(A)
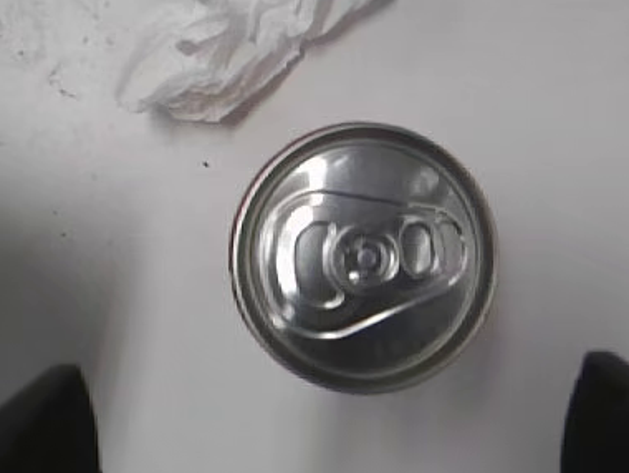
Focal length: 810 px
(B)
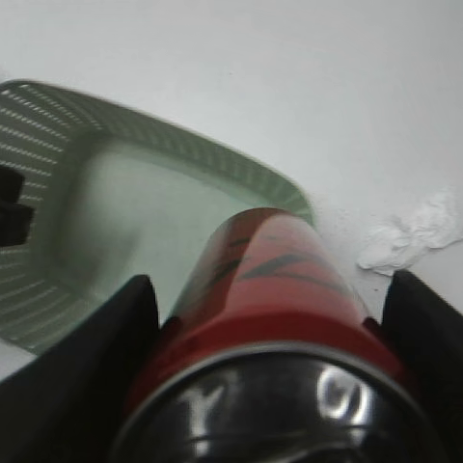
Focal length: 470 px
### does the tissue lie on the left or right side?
Right

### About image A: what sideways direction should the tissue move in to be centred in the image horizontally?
Right

